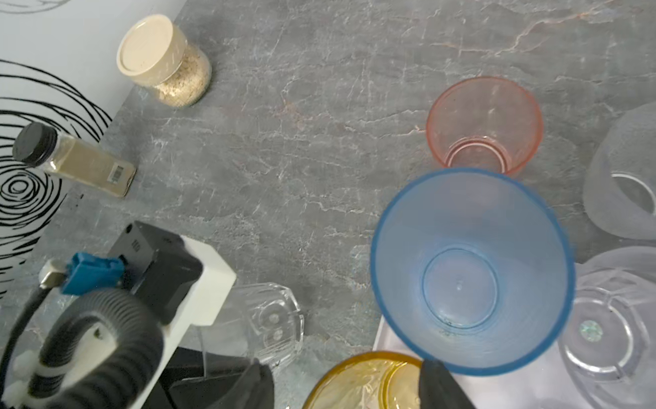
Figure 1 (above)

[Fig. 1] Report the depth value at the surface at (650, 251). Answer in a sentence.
It's 16.3 centimetres away.
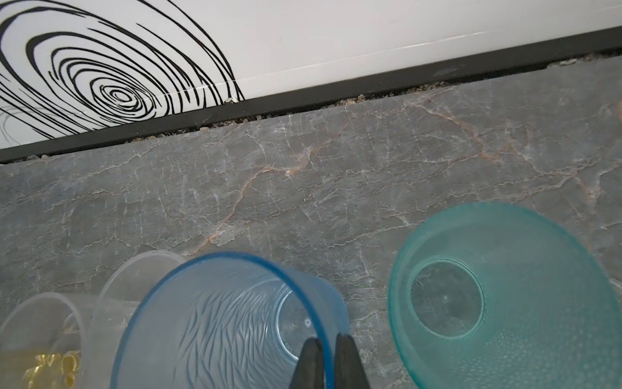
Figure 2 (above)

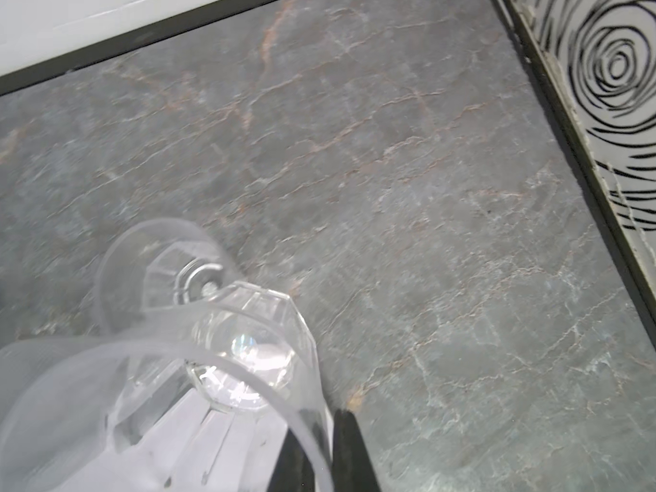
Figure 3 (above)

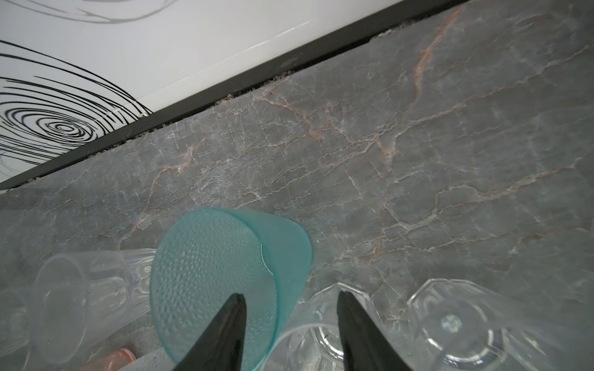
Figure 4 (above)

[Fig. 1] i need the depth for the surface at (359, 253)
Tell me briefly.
Approximately 30.9 centimetres.
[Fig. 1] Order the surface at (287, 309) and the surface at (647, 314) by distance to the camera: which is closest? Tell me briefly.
The surface at (647, 314), it seems.
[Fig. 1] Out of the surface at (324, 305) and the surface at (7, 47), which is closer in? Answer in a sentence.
The surface at (324, 305) is closer to the camera.
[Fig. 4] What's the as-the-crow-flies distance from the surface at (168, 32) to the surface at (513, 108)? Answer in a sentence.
My estimate is 31.8 centimetres.
